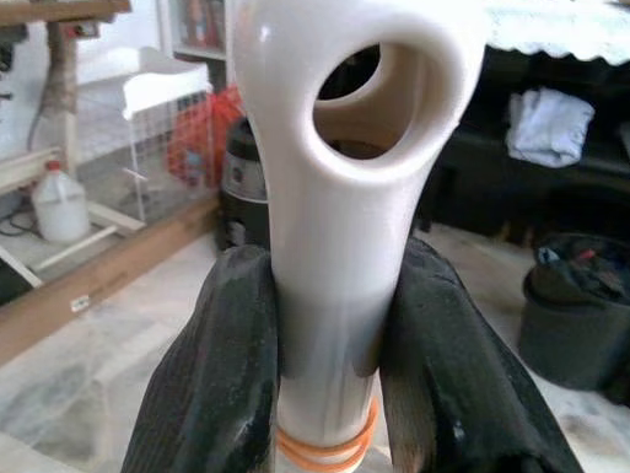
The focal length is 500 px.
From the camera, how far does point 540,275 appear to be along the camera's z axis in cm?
112.6

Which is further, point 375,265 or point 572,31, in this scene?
point 572,31

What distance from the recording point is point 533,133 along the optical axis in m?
1.165

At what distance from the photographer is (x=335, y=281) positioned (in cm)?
7.4

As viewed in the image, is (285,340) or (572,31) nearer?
(285,340)

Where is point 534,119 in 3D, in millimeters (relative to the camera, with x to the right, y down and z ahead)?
(505, -268, 1182)

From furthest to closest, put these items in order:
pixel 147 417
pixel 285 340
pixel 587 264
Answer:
1. pixel 587 264
2. pixel 285 340
3. pixel 147 417

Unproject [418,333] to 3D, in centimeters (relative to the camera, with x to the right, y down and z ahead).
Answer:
(1.4, 1.3, 6.9)

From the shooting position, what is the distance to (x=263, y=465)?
2.37 inches

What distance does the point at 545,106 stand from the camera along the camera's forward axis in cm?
119.7

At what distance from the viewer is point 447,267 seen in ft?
0.275

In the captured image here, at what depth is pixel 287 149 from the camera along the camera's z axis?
63 millimetres

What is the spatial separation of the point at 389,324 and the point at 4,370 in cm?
127.3

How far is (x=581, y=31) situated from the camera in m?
1.132

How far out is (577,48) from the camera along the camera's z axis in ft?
3.759

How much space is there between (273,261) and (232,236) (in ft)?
4.514

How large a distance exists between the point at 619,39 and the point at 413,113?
4.229 feet

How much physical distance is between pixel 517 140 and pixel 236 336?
1217mm

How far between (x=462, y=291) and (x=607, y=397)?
129.1 cm

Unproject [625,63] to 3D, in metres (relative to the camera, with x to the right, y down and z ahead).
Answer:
(0.681, -0.380, 1.136)

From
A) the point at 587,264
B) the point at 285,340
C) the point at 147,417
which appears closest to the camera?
the point at 147,417

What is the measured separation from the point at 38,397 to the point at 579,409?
116.9cm

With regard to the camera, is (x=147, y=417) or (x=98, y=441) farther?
(x=98, y=441)
